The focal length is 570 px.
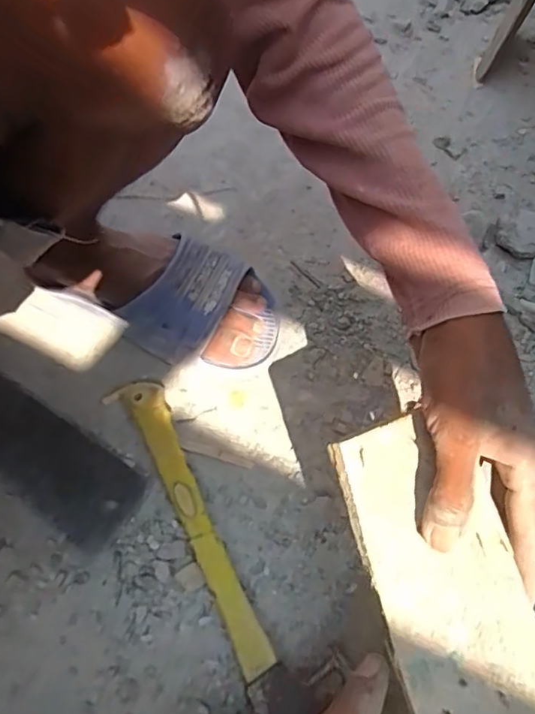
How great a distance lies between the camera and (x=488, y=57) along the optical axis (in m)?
0.593

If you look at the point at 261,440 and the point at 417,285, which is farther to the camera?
the point at 261,440

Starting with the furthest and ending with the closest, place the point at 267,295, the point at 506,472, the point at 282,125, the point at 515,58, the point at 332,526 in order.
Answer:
the point at 515,58, the point at 267,295, the point at 332,526, the point at 282,125, the point at 506,472

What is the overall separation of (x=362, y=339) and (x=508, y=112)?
361 mm

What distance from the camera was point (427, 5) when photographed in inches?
28.33

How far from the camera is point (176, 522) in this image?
0.497m

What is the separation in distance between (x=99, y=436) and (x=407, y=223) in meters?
0.347

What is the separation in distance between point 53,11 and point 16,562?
442 millimetres

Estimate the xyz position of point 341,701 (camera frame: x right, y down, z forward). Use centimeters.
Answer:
(4.3, 17.5, 32.3)

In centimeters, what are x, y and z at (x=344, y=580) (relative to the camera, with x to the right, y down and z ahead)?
(6.6, 16.9, 46.8)

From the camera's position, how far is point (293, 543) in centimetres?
48.4

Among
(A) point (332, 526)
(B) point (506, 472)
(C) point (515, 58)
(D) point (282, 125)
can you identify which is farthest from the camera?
(C) point (515, 58)

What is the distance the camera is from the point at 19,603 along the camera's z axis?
497 millimetres

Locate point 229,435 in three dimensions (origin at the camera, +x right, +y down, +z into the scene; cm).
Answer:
(-2.6, 6.4, 53.0)

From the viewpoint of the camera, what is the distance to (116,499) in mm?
512

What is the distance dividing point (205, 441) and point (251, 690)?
7.29 inches

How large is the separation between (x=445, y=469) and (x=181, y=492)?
261mm

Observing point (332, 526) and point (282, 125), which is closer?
point (282, 125)

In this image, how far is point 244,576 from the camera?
0.480 m

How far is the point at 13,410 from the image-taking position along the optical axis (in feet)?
1.832

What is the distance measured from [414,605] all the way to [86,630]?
27.5cm

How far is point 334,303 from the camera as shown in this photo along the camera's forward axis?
561mm

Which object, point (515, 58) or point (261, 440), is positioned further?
point (515, 58)
